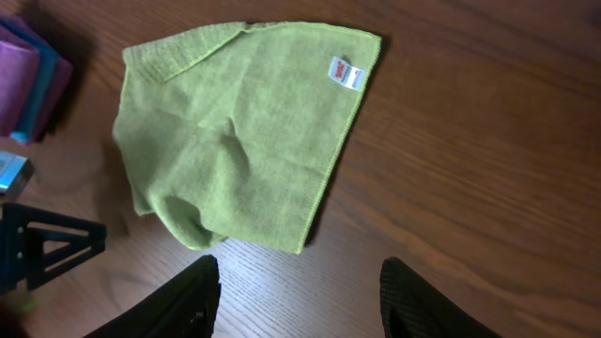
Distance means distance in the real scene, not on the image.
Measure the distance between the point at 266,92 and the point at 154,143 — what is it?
15.9 cm

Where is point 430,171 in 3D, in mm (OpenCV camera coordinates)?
(125, 3, 287)

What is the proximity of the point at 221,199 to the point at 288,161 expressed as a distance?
8.7 centimetres

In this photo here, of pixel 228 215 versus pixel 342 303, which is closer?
pixel 342 303

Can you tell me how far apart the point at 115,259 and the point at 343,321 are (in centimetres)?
29.8

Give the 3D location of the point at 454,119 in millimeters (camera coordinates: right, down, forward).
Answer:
(147, -45, 283)

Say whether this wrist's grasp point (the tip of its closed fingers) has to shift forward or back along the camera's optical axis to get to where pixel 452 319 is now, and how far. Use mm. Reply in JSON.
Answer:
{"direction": "back", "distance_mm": 36}

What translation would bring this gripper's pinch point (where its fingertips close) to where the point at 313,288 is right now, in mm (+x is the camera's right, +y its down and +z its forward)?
(16, 91, 220)

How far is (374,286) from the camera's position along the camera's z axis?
29.8 cm

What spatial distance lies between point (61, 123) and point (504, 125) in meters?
0.542

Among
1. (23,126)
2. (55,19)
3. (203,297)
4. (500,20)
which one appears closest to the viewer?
(203,297)

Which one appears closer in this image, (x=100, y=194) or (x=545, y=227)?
(x=545, y=227)

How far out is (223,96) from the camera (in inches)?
13.79

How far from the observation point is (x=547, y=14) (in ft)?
0.868

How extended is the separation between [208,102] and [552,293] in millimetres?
384

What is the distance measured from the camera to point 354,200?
1.006 ft

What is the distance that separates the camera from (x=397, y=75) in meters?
0.299

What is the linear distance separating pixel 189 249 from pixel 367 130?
245 mm

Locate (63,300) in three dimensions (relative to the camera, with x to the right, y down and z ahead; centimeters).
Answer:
(-32.3, 18.4, 41.6)

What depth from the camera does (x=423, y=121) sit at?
290 millimetres

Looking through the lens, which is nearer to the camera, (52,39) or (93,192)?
(93,192)

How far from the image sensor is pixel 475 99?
0.278m

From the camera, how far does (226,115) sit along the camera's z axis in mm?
347

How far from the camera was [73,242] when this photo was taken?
0.952ft

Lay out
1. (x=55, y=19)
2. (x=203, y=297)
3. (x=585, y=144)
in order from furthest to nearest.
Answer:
(x=55, y=19) > (x=585, y=144) > (x=203, y=297)

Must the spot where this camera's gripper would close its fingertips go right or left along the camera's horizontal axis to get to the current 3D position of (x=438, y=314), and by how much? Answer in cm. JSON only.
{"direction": "right", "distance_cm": 2.8}

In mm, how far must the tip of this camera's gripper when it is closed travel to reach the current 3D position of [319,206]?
224
